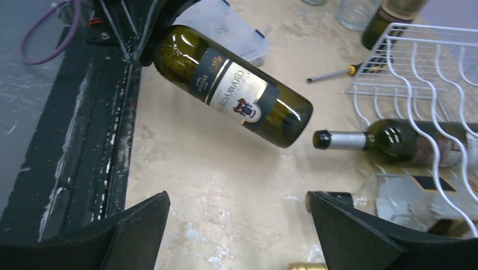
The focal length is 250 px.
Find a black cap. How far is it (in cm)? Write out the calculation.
Location: (322, 137)
Endpoints: (322, 130), (322, 149)
Apparent span = 149 - 130 = 19 px
Real span ≈ 2.7 cm
Depth = focal length * real span / apparent span = 250 * 2.7 / 19 = 35.5 cm
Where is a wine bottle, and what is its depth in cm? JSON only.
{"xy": [397, 10], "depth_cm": 46.7}
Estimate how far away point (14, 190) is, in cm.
31.0
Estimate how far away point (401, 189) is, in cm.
30.4
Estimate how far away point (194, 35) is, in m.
0.296
